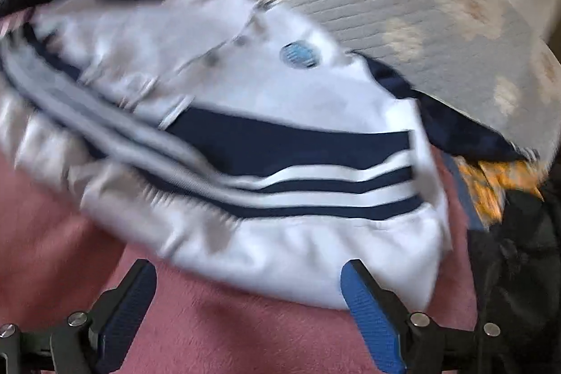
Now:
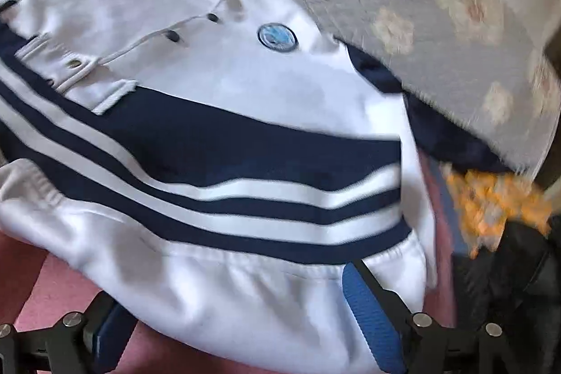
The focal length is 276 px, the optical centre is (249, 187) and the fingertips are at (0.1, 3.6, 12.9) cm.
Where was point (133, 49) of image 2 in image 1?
[181, 72]
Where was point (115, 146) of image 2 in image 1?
[187, 148]
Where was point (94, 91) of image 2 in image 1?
[160, 105]
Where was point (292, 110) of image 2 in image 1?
[320, 116]
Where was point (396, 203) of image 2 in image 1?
[412, 180]
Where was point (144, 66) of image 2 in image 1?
[193, 86]
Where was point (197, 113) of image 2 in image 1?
[247, 122]
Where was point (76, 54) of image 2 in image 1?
[135, 76]
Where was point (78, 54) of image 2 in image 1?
[137, 76]
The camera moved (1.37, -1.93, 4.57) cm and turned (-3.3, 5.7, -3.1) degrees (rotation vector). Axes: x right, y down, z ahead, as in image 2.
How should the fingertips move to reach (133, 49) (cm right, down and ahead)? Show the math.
Match in image 1: (181, 72)
Lens distortion: too large to triangulate
Depth ≈ 21.4 cm
Right of the camera ≈ -10.6 cm
Down from the camera ≈ -12.6 cm
Offset = (right, down, depth) - fingertips = (-10.6, -12.6, 21.4) - (0.1, 3.6, 12.9) = (-10.7, -16.2, 8.5) cm
Between the fingers? no
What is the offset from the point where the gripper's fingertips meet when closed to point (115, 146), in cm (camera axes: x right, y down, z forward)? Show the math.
Match in image 1: (187, 148)
Lens distortion: too large to triangulate
Depth ≈ 13.7 cm
Right of the camera ≈ -7.3 cm
Down from the camera ≈ -2.2 cm
Offset = (right, down, depth) - fingertips = (-7.3, -2.2, 13.7) - (0.1, 3.6, 12.9) = (-7.4, -5.8, 0.8) cm
Between the fingers? no
